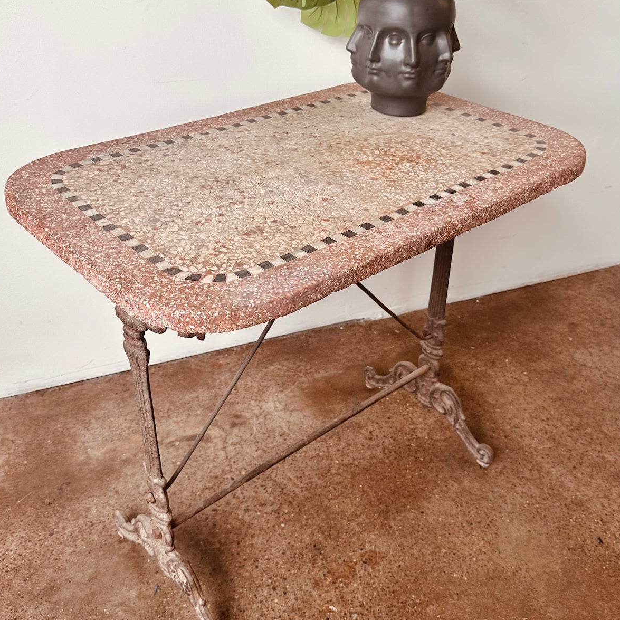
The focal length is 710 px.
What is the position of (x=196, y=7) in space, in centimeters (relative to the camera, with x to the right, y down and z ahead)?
(-31, -83, 193)

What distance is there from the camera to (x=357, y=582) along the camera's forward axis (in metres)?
1.75

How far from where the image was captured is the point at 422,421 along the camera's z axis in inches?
88.2

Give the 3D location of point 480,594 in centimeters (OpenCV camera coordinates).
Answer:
(41, 68, 173)

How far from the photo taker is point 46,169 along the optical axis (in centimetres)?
147

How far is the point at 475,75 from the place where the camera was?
2386 millimetres

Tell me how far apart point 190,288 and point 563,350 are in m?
1.85

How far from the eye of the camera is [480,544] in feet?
6.08

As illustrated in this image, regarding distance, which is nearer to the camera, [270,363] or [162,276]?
[162,276]

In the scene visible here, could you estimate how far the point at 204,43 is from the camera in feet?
6.53

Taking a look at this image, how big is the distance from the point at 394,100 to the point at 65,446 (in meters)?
1.37

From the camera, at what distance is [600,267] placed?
10.1 ft

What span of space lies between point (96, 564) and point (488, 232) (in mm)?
1793

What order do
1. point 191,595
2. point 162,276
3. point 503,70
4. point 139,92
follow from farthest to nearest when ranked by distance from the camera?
point 503,70, point 139,92, point 191,595, point 162,276

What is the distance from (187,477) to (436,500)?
703 mm

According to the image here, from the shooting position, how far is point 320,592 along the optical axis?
173 centimetres

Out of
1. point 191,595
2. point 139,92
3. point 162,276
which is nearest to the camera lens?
point 162,276

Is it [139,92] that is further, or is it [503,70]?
[503,70]

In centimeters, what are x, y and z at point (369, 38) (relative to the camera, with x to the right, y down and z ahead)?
(14, -63, 163)

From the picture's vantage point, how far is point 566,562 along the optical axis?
181 centimetres

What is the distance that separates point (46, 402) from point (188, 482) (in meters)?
0.58

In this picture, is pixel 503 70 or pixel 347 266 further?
pixel 503 70

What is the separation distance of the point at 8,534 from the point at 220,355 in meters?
0.88
